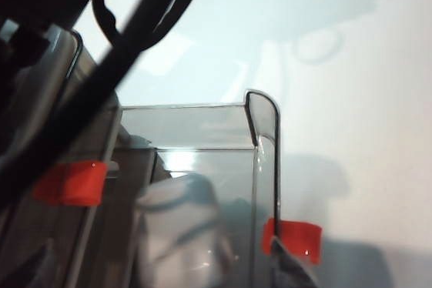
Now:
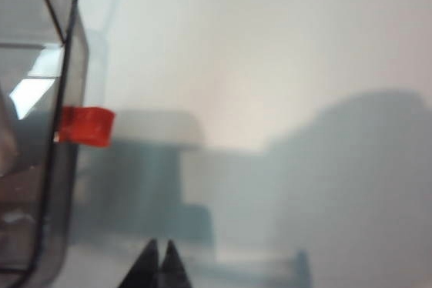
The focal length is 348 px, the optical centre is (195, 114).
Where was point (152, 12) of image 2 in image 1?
[324, 93]
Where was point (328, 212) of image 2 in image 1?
out of view
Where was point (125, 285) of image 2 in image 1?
on the gripper
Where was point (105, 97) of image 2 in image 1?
[285, 184]
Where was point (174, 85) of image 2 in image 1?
[358, 171]
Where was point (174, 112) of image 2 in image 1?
[362, 201]
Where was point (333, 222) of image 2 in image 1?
out of view
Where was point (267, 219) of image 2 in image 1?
out of view
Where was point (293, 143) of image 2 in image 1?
out of view
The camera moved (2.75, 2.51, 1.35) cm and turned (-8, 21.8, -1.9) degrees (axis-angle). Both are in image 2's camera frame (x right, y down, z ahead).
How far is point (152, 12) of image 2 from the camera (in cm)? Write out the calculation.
Same point in image 1: (324, 93)
Lens distortion: small
Corrected for the turn = (324, 93) rotated by (8, -21.8, 1.9) degrees = (188, 48)
Disparity in x = 188 - 152 = 36 px
Pixels from centre = 188 - 195 = -7 px
Depth = (focal length · move right - pixels from centre · move ahead) / disparity = (348 · 2.75 - (-7) · 1.35) / 36 = (957 - (-9.45)) / 36 = 966.45 / 36 = 26.8 cm
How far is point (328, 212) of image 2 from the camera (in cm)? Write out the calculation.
Same point in image 1: out of view, so can't triangulate
Depth by eye ≈ 21.6 cm
